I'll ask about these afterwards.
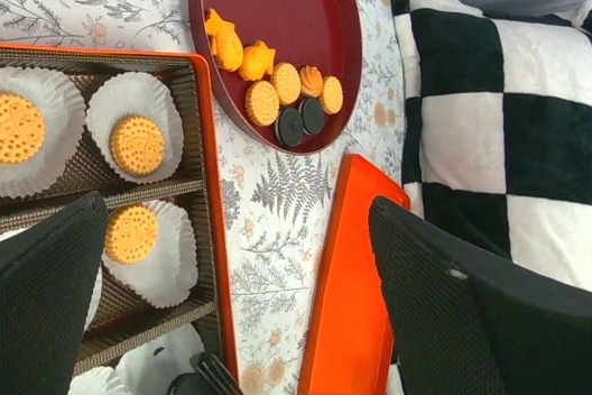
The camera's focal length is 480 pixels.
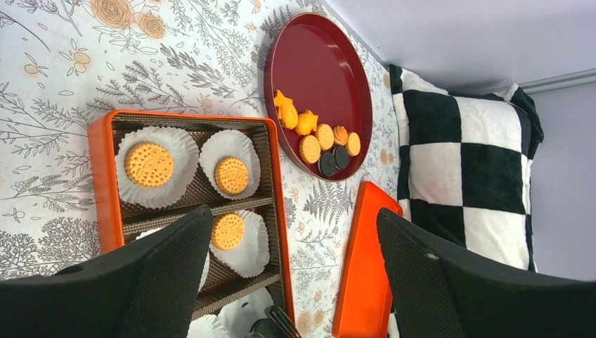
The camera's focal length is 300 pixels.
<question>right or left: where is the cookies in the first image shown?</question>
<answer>left</answer>
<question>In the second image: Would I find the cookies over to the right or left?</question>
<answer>left</answer>
